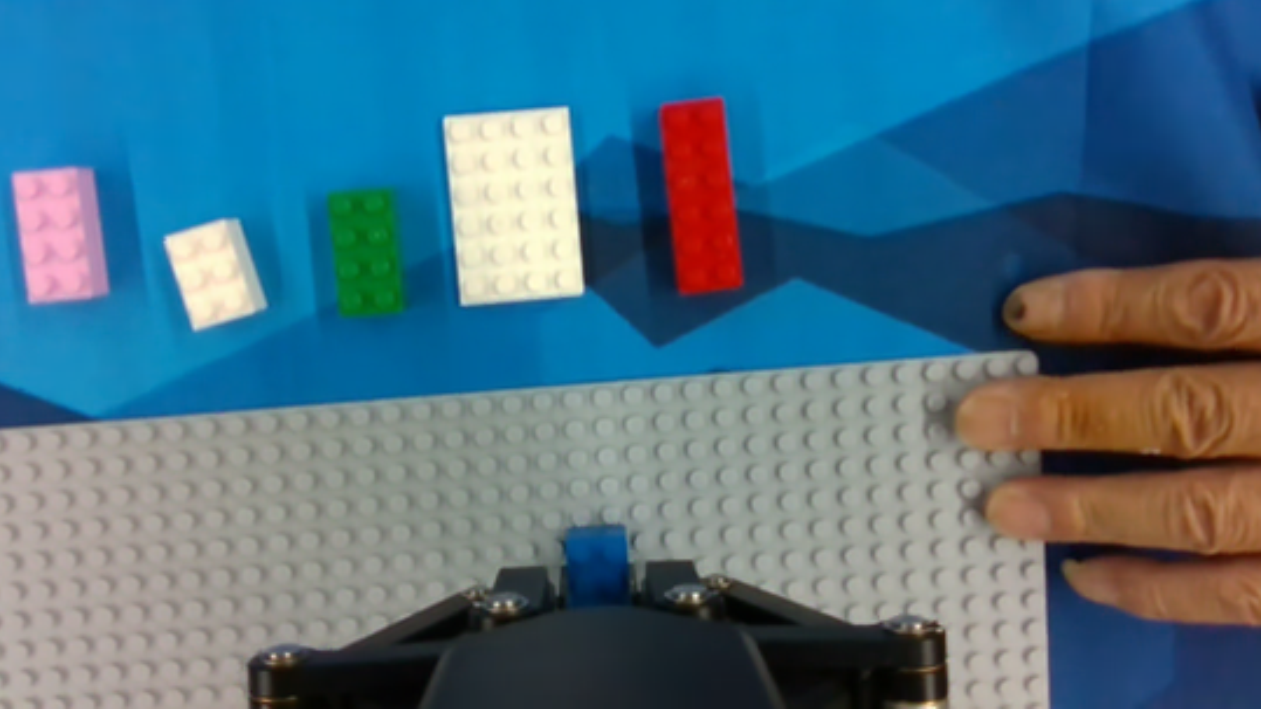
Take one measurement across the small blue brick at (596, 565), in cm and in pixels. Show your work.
True span: about 1.6 cm
Opposite edges: (565, 567), (628, 564)
Apparent span = sqrt((628 - 565)^2 + (567 - 564)^2) = 63 px
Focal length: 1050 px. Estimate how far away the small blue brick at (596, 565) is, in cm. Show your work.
Depth = focal length * true span / apparent span = 1050 * 1.6 / 63 = 26.7 cm
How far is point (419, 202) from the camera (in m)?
0.28
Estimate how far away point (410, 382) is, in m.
0.28
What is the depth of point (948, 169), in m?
0.28
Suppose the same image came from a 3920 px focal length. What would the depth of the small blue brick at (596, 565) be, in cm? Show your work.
Depth = focal length * true span / apparent span = 3920 * 1.6 / 63 = 99.6 cm
